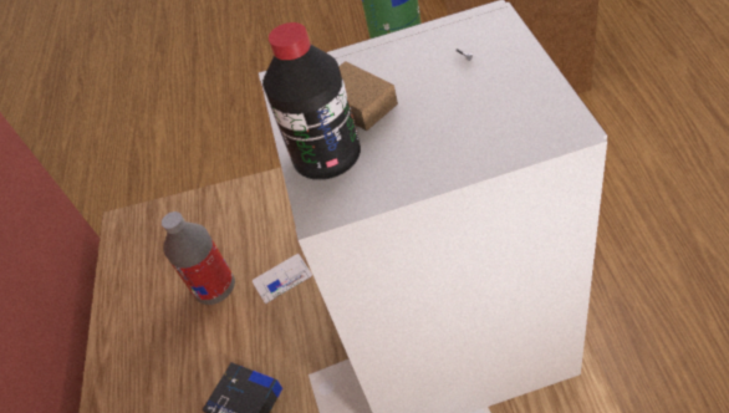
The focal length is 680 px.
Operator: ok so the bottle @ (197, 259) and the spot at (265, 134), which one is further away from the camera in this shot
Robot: As for the bottle @ (197, 259) and the spot at (265, 134), the farther away is the spot at (265, 134).
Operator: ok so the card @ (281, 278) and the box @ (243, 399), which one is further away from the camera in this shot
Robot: As for the card @ (281, 278) and the box @ (243, 399), the farther away is the card.
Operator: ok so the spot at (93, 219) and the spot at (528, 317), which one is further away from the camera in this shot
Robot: As for the spot at (93, 219) and the spot at (528, 317), the farther away is the spot at (93, 219).
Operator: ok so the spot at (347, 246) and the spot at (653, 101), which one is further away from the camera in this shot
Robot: As for the spot at (347, 246) and the spot at (653, 101), the farther away is the spot at (653, 101).
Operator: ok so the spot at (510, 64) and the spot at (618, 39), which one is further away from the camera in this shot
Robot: As for the spot at (510, 64) and the spot at (618, 39), the farther away is the spot at (618, 39).
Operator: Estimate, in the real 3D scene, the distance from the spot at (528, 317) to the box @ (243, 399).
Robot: As the crow flies, the spot at (528, 317) to the box @ (243, 399) is 16.5 inches.
